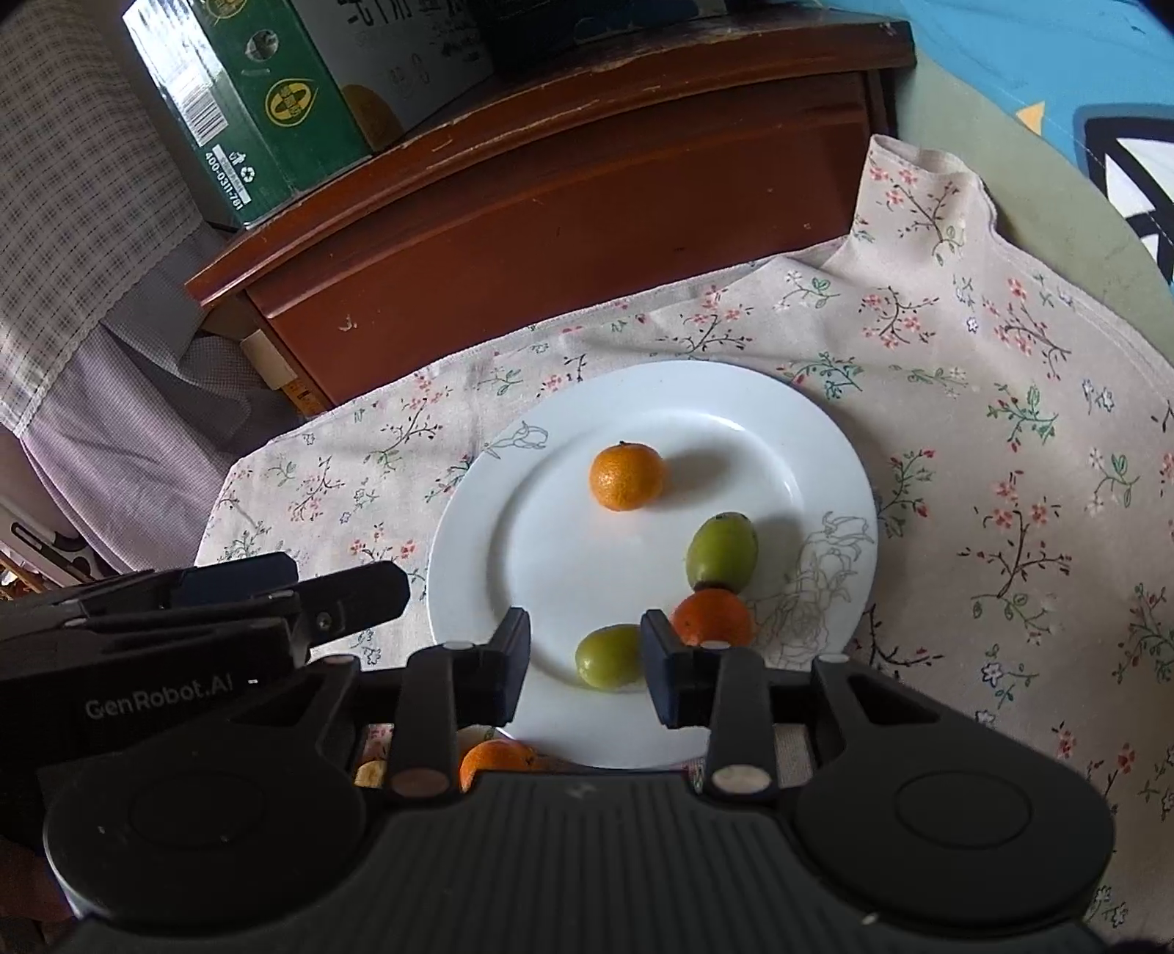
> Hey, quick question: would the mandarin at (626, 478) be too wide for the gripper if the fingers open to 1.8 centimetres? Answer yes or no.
yes
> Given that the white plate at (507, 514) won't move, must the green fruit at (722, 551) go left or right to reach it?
left
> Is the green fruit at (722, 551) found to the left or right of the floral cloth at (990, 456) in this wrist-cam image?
left
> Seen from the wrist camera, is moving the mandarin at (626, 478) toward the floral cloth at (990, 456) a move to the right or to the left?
right
